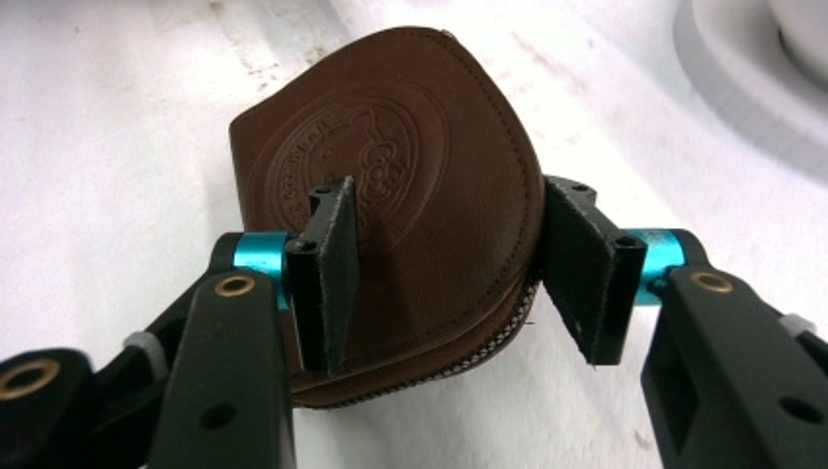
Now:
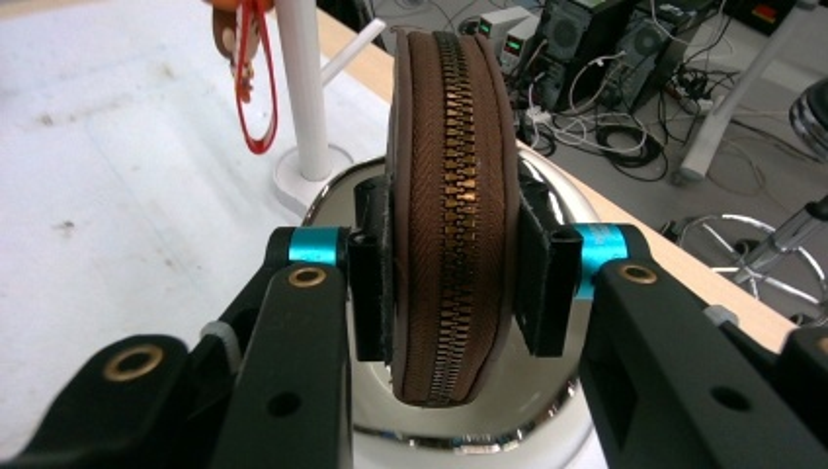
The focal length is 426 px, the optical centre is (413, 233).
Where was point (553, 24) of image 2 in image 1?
out of view
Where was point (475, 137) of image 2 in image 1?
moved
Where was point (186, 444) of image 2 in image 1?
on the gripper
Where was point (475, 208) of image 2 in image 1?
moved
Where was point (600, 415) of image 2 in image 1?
on the gripper
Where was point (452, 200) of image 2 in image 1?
moved
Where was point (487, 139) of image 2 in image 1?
moved
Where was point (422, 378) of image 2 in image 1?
moved
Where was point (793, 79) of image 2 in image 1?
out of view
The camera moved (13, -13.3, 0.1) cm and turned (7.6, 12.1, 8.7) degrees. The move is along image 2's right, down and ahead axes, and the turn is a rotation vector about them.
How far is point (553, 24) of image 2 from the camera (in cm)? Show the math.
Same point in image 1: out of view, so can't triangulate
Depth by eye ≈ 132.2 cm
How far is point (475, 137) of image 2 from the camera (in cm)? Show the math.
Same point in image 1: it moved, so can't triangulate
Depth by eye ≈ 9.7 cm
